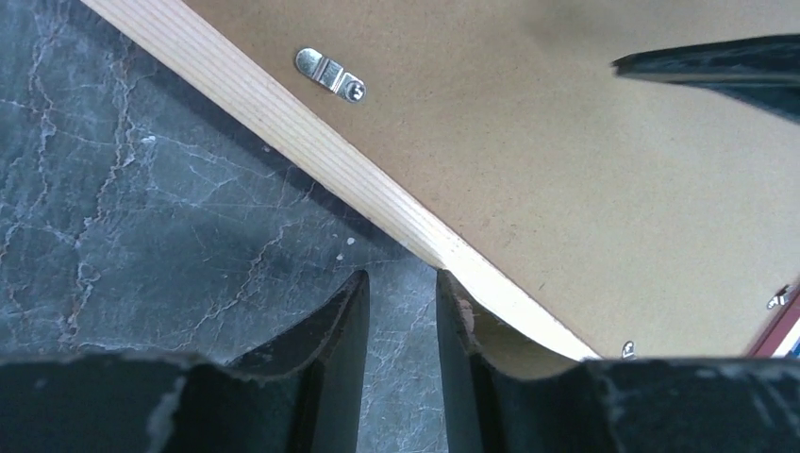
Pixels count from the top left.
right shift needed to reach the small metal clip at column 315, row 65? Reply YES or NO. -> NO
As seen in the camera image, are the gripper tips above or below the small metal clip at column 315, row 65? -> below
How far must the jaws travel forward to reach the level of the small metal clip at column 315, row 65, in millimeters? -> 35
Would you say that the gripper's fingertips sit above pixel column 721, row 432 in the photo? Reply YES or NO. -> YES
